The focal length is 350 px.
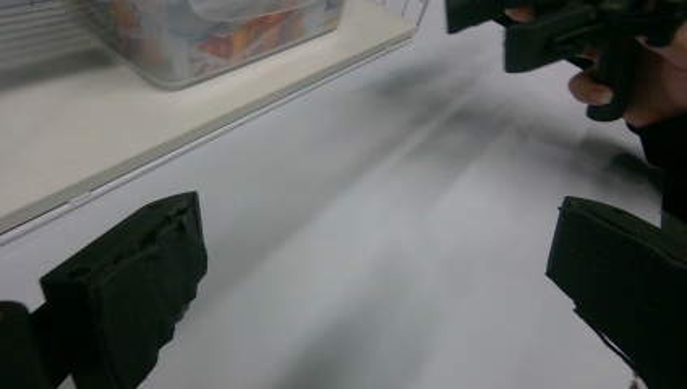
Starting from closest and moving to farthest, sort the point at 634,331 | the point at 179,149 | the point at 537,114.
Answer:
the point at 634,331 < the point at 179,149 < the point at 537,114

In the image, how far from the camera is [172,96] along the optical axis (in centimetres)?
21.8

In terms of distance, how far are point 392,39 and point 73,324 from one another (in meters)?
0.349

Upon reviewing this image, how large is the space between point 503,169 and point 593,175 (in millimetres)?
92

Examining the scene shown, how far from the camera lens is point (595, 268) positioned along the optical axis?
0.243 ft

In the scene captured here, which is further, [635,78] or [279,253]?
[635,78]

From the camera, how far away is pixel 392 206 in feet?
0.728

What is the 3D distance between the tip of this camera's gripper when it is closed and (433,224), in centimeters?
11.8

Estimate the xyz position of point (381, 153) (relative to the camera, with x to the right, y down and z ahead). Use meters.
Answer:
(0.027, -0.030, 0.251)

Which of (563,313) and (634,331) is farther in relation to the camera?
(563,313)

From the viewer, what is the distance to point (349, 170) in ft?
0.764

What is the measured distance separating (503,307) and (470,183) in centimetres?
9.2

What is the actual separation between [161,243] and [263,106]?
18.9cm

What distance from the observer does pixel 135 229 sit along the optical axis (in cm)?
7.1

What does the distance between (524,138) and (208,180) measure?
263 millimetres

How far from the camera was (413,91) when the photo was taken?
0.314 meters

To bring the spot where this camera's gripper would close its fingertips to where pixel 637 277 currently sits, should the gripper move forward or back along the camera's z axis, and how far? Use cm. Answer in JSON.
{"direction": "back", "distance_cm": 4.8}

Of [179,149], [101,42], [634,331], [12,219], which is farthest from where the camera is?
[101,42]

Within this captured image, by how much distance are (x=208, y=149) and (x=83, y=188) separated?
6.7cm

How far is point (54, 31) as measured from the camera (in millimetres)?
228

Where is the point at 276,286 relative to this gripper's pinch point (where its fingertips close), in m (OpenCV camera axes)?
(-0.043, 0.037, 0.058)

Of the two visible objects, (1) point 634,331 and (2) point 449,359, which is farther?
(2) point 449,359

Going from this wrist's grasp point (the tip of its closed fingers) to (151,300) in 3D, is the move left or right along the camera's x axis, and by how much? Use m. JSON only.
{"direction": "left", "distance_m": 0.048}

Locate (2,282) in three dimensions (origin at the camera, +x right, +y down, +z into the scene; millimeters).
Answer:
(-141, 36, 145)

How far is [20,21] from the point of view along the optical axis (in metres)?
0.226

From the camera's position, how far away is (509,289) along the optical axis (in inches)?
8.00

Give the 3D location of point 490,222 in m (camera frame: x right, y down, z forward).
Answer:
(0.097, 0.019, 0.234)
